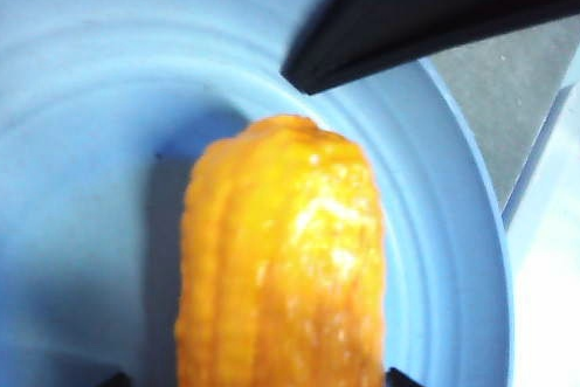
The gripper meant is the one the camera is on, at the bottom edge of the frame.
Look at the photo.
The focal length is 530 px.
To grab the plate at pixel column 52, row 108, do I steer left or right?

Left

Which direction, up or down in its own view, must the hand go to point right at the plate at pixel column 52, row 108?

Up

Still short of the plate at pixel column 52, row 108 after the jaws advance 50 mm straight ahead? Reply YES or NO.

NO

